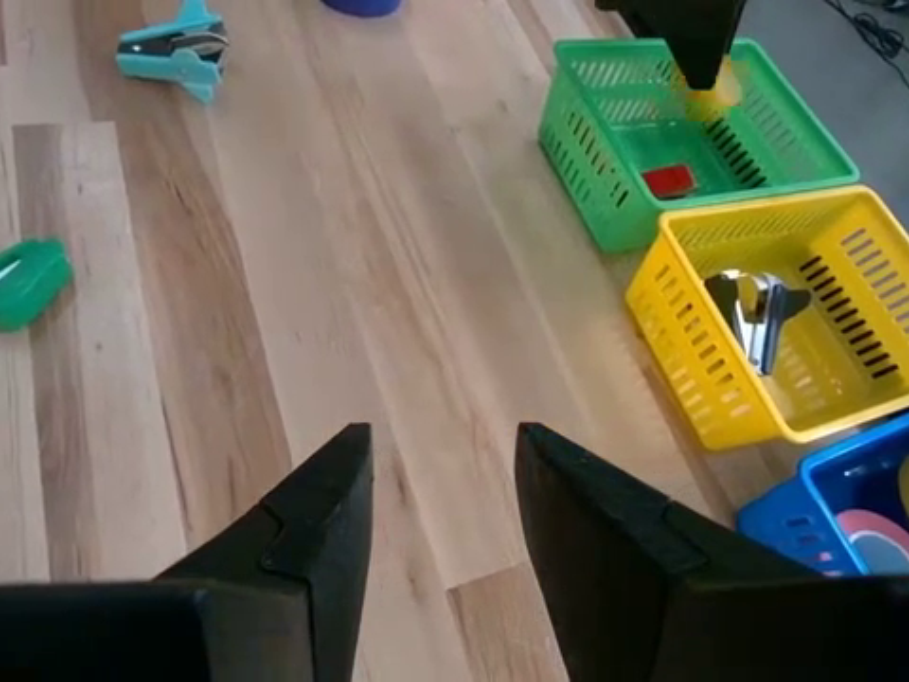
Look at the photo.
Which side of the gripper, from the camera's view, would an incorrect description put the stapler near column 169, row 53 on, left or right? right
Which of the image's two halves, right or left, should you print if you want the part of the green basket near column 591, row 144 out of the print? left
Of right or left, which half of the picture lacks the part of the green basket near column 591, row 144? left
